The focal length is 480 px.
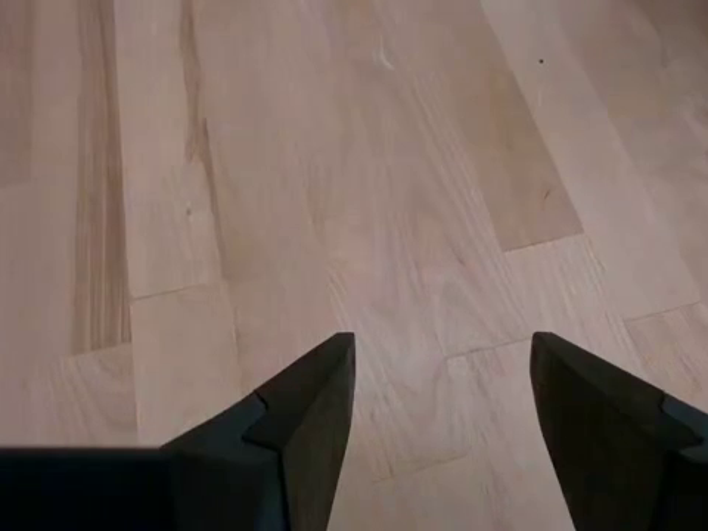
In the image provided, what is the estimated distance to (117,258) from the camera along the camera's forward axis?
25.2 centimetres

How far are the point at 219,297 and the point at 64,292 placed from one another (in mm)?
76

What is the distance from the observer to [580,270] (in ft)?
0.782

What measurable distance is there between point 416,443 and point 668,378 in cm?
12.6

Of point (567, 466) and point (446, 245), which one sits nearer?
point (567, 466)

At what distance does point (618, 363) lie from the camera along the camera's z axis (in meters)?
0.219

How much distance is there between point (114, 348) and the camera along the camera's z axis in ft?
0.765

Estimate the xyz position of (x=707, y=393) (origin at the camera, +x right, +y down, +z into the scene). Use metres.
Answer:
(0.169, 0.061, 0.211)

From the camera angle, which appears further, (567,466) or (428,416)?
(428,416)

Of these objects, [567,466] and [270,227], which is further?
[270,227]

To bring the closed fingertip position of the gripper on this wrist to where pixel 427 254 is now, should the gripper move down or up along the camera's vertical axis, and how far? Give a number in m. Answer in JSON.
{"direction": "up", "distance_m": 0.025}

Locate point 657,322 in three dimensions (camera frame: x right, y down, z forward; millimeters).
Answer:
(153, 29, 226)

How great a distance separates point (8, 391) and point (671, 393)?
1.007ft

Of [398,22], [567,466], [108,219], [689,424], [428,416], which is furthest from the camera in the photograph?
[398,22]

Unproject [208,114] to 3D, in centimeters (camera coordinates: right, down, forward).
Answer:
(-8.3, -8.8, 28.5)

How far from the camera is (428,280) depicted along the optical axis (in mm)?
240

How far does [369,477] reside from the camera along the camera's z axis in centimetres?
20.5

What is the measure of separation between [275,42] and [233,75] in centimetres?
3.6

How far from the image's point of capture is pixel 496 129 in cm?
27.5

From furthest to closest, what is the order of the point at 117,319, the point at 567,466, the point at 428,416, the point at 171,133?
the point at 171,133 > the point at 117,319 > the point at 428,416 > the point at 567,466

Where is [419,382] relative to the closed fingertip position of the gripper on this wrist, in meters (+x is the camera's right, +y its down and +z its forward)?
(0.010, 0.035, 0.112)

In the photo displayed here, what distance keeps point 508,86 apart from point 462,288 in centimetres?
13.9

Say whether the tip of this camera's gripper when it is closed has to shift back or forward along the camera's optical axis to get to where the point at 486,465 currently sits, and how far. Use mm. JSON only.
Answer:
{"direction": "forward", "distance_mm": 97}

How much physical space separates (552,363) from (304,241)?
0.178 meters

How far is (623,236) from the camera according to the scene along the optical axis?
245 mm

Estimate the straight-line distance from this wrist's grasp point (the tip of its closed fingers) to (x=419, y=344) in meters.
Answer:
0.121

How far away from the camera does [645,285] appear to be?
0.234 meters
